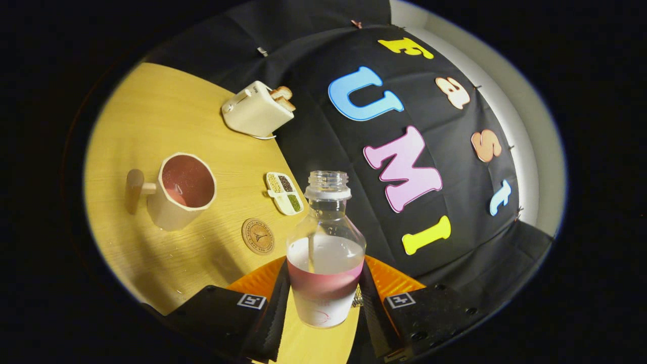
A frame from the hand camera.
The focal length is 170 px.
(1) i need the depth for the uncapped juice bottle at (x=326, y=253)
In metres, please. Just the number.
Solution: 0.099
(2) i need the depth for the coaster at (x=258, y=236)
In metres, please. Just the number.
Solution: 0.310
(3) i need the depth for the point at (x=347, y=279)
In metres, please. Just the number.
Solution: 0.100
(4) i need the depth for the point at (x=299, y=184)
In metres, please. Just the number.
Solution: 0.729
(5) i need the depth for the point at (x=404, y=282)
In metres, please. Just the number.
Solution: 0.085
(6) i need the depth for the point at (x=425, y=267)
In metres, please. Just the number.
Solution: 0.701
